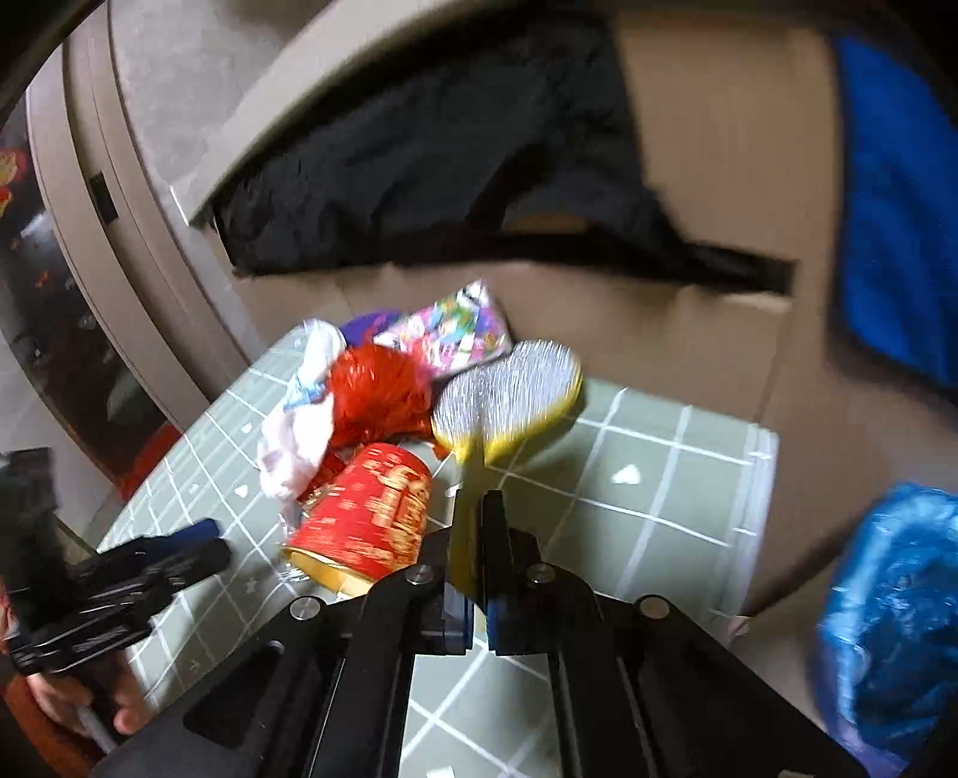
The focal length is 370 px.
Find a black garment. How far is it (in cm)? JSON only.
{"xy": [507, 117], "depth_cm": 15.8}
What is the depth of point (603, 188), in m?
0.155
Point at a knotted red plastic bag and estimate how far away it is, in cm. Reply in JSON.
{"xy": [381, 390], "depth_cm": 23.0}
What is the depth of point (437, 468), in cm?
25.1
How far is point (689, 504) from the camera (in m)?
0.173
